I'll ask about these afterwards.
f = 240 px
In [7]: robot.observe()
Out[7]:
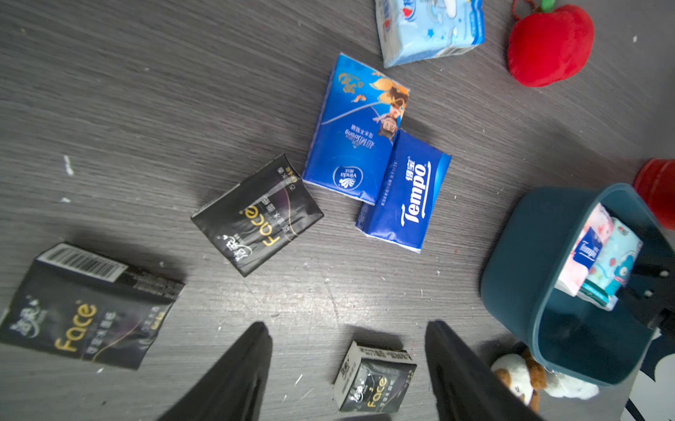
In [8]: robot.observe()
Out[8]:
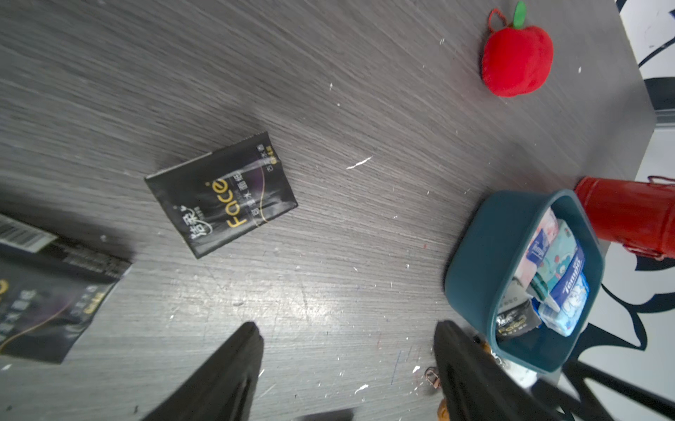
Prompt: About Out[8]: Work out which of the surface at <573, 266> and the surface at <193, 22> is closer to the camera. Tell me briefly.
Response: The surface at <193, 22>, it seems.

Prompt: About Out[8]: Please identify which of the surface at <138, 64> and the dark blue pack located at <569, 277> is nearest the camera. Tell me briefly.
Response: That would be the surface at <138, 64>.

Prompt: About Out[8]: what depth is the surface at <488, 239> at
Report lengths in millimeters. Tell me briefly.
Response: Looks like 232 mm.

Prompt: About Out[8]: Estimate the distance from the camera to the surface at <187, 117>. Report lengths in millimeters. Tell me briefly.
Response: Estimated at 130 mm.

